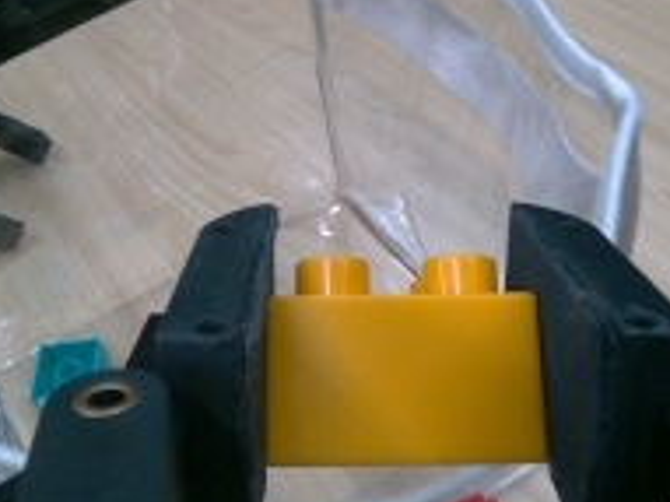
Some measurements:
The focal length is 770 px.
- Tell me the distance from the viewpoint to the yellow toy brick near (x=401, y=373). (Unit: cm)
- 9.1 centimeters.
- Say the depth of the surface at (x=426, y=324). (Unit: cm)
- 9.1 centimeters.
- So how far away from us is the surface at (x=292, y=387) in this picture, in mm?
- 90 millimeters.
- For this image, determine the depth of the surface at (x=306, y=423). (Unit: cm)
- 9.0 centimeters.
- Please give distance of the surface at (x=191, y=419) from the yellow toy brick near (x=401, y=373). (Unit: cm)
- 2.7 centimeters.
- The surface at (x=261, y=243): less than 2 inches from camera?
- No.
